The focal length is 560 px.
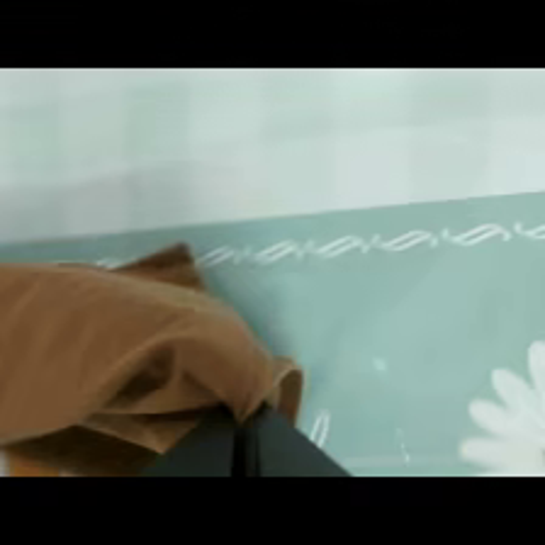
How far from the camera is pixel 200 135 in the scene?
33.0 centimetres

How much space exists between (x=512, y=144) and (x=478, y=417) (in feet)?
0.482

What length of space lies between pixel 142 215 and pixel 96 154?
4.8cm

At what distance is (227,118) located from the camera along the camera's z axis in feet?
1.069

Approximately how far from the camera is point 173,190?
0.335 metres

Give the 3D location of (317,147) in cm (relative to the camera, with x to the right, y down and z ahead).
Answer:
(4.6, -8.8, 31.5)

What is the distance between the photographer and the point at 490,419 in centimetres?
30.6

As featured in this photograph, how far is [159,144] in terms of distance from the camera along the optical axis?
335 mm

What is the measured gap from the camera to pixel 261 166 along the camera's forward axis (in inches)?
12.72

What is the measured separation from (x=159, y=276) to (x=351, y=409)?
0.449 feet

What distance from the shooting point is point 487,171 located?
0.297 m

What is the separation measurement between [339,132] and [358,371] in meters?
0.135

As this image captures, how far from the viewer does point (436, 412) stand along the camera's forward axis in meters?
0.312

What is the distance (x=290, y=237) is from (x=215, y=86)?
9.9 cm

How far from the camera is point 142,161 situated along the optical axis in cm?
33.8

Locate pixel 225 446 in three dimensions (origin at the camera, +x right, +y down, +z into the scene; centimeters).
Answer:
(-0.3, 3.8, 14.9)

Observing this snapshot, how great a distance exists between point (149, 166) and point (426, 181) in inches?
6.32

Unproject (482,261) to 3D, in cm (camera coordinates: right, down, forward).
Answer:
(13.3, -2.2, 30.1)
